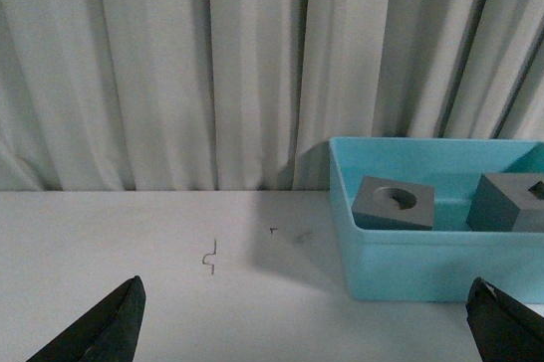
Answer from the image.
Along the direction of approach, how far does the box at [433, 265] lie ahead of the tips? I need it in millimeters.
240 mm

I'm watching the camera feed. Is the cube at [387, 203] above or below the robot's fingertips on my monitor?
above

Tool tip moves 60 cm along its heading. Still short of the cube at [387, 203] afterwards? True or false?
false

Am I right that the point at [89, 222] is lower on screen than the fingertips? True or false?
false

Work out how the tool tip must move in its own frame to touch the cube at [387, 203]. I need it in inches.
5.6 in to the right, 6.9 in down, 13.2 in forward

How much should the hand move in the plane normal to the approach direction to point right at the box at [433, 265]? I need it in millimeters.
168 mm to the right, 192 mm down

